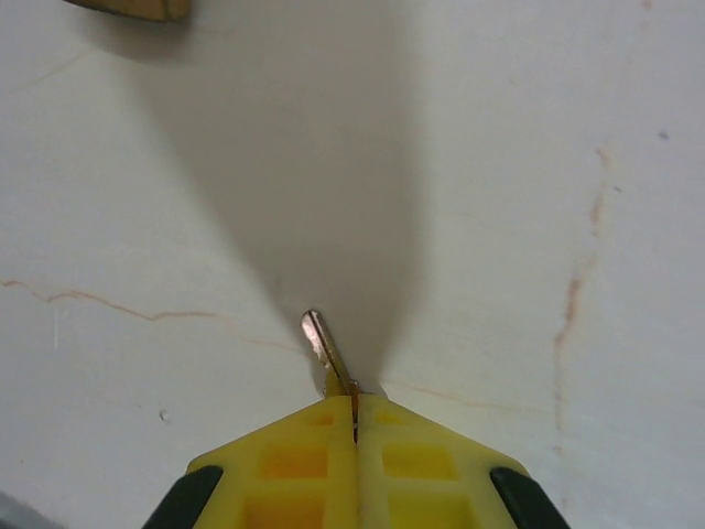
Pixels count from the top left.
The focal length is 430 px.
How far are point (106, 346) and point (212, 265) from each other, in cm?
about 4.0 cm
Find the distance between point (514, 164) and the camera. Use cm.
about 8.0 cm
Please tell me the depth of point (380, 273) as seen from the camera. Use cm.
about 9.1 cm
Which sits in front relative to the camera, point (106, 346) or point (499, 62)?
point (499, 62)
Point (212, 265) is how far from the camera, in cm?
about 9.9 cm
